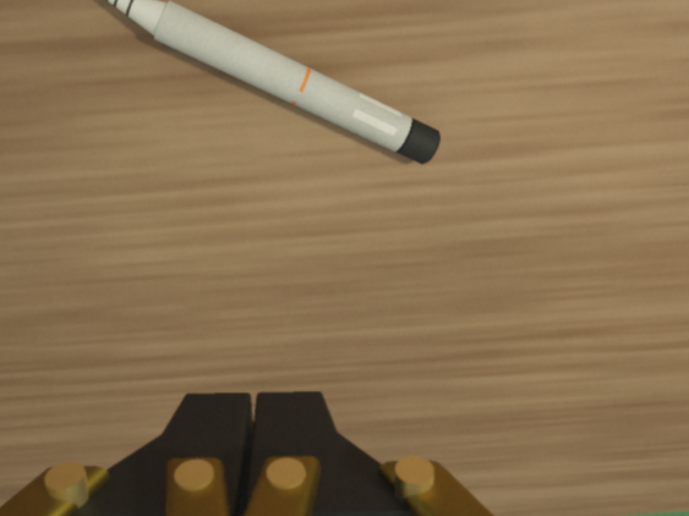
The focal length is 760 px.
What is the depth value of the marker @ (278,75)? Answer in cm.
21.2cm
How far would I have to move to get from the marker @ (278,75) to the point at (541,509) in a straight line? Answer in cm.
21.6cm
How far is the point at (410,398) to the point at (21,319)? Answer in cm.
14.4cm
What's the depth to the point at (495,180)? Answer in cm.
24.4cm
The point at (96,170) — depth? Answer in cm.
23.5cm
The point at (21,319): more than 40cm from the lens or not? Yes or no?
no
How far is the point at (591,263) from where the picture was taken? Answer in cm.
26.2cm
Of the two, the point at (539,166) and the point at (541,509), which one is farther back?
the point at (541,509)
